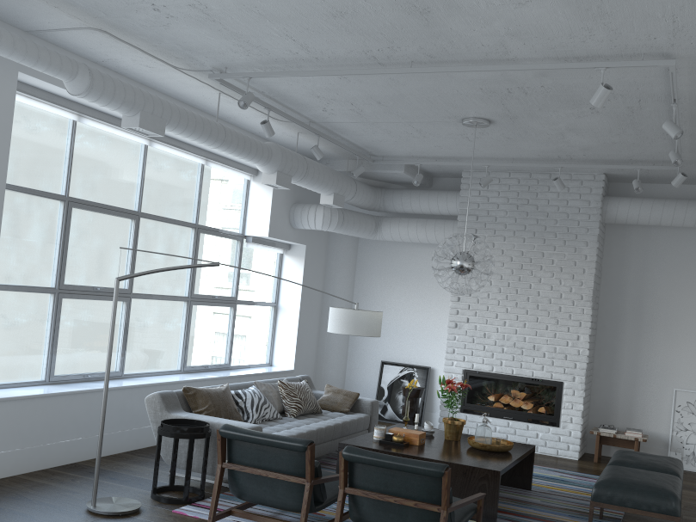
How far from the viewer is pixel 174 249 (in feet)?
87.0

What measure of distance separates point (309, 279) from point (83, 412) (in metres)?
3.96

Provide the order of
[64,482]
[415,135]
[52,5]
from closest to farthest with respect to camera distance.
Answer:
[52,5] < [64,482] < [415,135]

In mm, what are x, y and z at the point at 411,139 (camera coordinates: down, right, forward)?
(-1240, 653, 7816)

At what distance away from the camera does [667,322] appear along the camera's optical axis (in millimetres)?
8624

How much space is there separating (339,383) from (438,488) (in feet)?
19.7

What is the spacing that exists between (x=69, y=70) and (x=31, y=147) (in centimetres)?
1722

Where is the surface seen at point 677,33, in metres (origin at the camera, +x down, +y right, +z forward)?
(-1.29, 1.86, 4.28)

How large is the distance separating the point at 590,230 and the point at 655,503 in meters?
4.06

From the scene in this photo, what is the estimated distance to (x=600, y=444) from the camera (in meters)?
8.46

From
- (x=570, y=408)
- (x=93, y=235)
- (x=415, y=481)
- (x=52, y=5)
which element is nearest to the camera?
(x=415, y=481)

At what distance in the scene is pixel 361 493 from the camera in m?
4.35

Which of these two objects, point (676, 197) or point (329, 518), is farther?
point (676, 197)

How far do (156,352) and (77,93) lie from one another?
69.2 ft

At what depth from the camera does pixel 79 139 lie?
22325 millimetres

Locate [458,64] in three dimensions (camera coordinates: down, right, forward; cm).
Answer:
(-135, 76, 527)

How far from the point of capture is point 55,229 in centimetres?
2120

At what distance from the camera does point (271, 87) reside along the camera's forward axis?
6.37m

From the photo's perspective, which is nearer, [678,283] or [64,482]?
[64,482]

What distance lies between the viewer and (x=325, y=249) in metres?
10.1

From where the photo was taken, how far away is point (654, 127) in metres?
6.35

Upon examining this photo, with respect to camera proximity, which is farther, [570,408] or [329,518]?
[570,408]

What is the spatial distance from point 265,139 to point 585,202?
3.67 m
